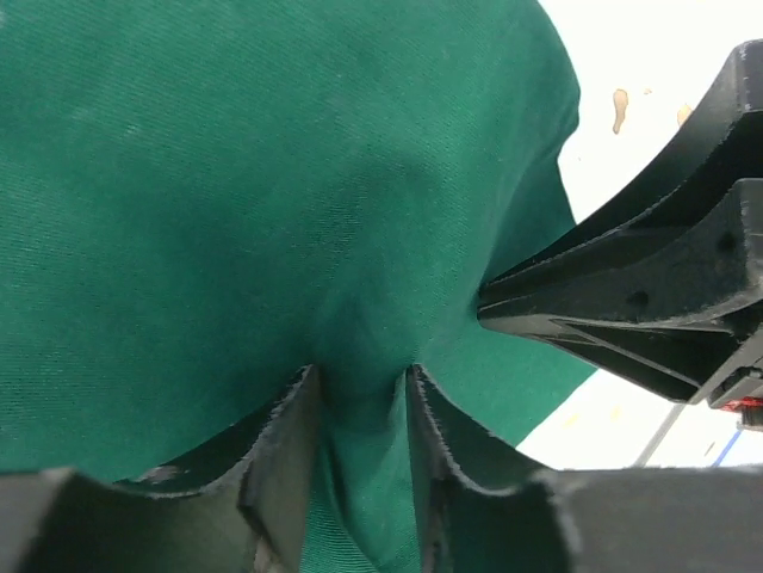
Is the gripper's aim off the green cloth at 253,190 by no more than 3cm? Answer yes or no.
no
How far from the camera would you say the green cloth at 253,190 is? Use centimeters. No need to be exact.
roughly 12cm
